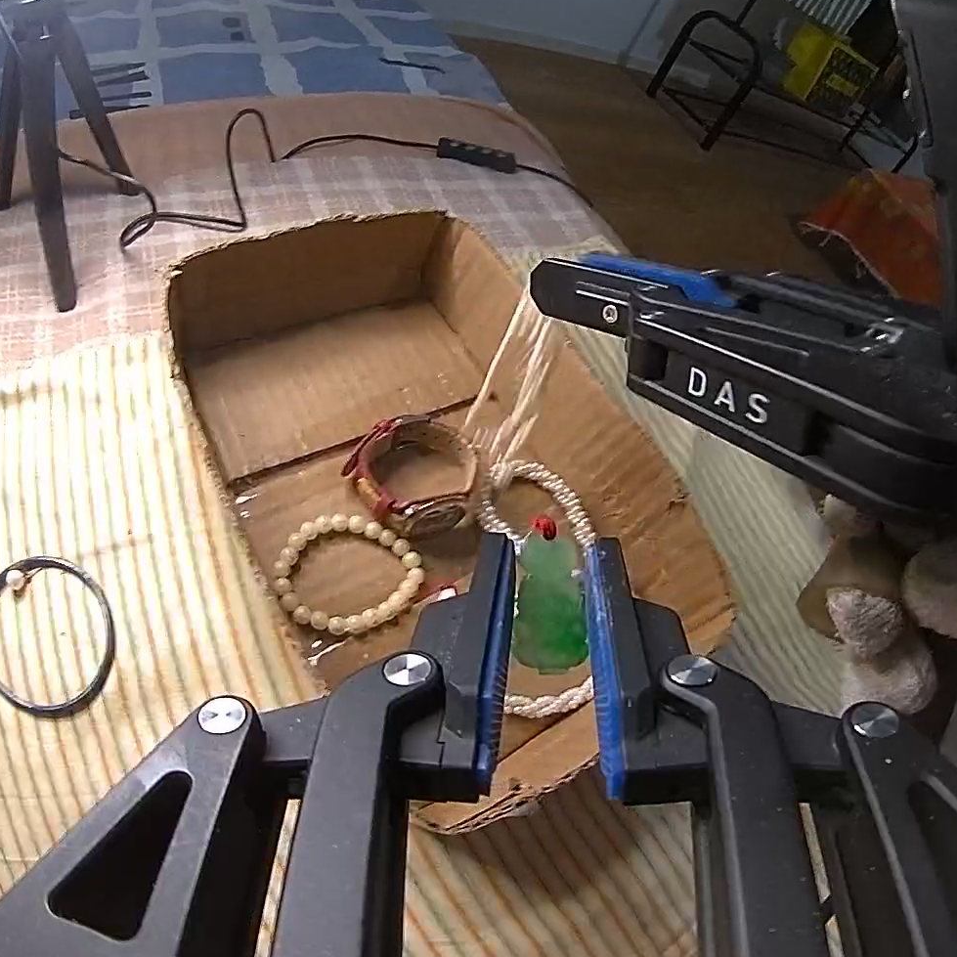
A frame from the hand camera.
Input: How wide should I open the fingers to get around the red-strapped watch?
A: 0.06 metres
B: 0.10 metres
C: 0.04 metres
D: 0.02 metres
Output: A
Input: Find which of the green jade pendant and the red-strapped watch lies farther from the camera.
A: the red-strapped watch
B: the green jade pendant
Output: A
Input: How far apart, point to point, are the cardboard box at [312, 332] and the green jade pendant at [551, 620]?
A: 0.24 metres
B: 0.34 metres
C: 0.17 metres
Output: A
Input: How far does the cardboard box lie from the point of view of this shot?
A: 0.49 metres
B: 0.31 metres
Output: B
